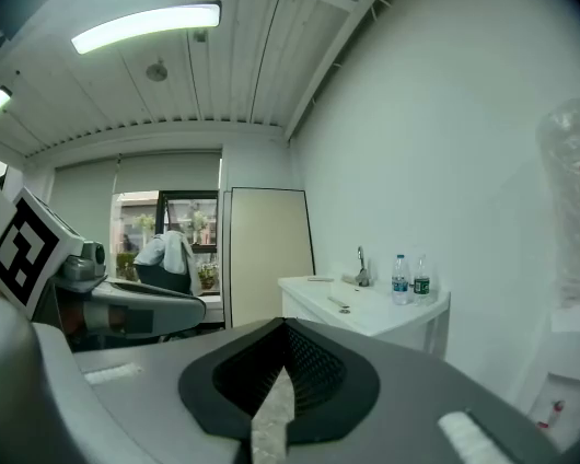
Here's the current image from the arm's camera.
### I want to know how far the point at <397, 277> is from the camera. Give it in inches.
Close to 26.6 inches.

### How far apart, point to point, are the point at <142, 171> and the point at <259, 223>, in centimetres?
It's about 226.9 centimetres.

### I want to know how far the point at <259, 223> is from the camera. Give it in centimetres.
Maybe 188.1 centimetres.

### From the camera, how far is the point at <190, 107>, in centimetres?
It's about 186.8 centimetres away.

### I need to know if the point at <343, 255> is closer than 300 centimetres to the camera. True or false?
True

